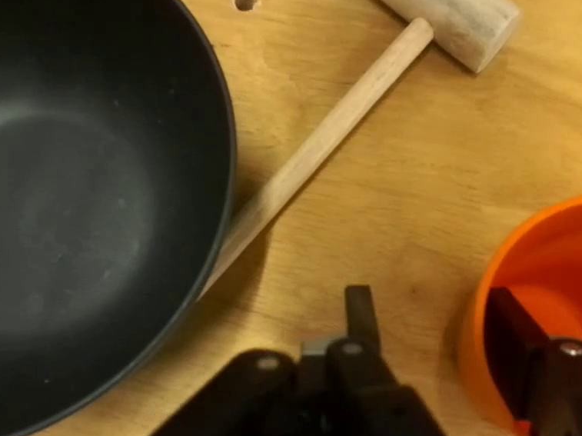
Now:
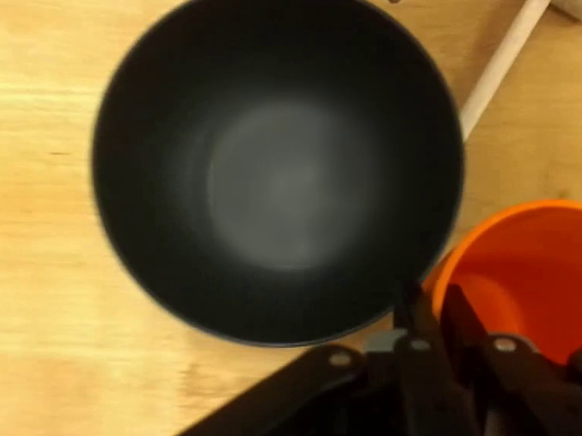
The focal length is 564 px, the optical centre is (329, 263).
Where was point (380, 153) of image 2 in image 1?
[173, 190]
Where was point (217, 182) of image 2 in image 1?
out of view
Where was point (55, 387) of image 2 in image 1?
out of view
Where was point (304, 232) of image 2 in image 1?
[47, 282]
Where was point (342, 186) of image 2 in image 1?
[117, 227]
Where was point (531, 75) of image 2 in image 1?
[400, 128]
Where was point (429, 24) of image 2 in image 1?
[281, 43]
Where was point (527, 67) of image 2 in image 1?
[397, 117]
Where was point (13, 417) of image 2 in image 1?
out of view
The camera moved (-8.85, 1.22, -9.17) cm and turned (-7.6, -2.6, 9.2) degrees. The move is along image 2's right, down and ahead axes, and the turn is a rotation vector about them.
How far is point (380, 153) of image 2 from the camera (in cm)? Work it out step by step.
Same point in image 1: (173, 190)
Lens distortion: small
Corrected for the turn = (173, 190) rotated by (7.6, 2.6, -9.2) degrees = (181, 138)
Parallax in x = 181 - 380 = -199 px
Pixels from centre = 181 - 329 = -148 px
Depth = (focal length · move right - pixels from centre · move ahead) / parallax = (564 · (-8.85) - (-148) · (-9.17)) / (-199) = (-4991.4 - 1357.16) / (-199) = -6348.56 / (-199) = 31.9 cm
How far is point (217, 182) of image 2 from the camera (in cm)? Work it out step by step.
Same point in image 1: out of view, so can't triangulate
Depth ≈ 32.7 cm
